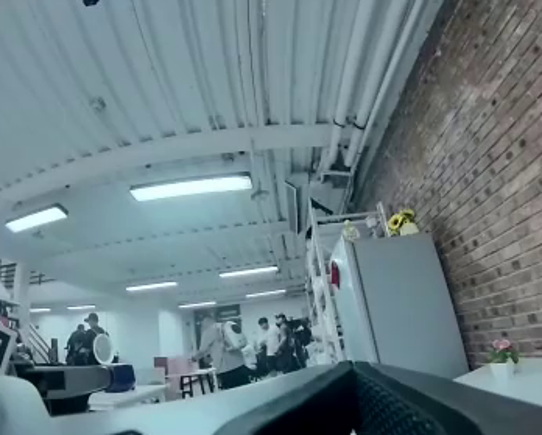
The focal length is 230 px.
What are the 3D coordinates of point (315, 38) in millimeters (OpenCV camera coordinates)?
(239, -1344, 1571)

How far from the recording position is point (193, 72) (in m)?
1.832

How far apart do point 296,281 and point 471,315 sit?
4.581 meters

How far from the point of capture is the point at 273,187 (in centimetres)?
337.4

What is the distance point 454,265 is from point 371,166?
1.455 m

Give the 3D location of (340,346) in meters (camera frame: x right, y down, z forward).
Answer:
(0.433, 0.890, 1.425)

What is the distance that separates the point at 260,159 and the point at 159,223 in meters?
2.302

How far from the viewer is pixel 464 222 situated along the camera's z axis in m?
0.934

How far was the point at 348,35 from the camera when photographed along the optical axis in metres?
1.515

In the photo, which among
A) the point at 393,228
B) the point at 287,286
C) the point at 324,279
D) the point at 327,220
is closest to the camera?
the point at 393,228

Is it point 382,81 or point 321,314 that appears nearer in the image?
point 382,81

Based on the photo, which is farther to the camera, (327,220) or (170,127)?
(170,127)

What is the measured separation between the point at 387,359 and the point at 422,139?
4.416ft

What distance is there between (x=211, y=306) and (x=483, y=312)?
532.0 cm

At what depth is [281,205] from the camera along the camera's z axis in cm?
379.9

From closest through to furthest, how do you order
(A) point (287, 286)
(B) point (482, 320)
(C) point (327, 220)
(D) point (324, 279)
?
(B) point (482, 320), (D) point (324, 279), (C) point (327, 220), (A) point (287, 286)

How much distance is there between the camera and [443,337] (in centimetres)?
88.5

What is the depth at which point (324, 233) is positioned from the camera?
1.924 m

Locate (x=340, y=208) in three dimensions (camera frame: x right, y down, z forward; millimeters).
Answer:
(904, -138, 3057)

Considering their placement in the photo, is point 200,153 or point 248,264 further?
point 248,264

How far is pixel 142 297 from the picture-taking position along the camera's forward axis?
5921mm

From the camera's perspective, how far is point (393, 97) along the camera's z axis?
1.586 m

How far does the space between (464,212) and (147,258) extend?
18.879ft
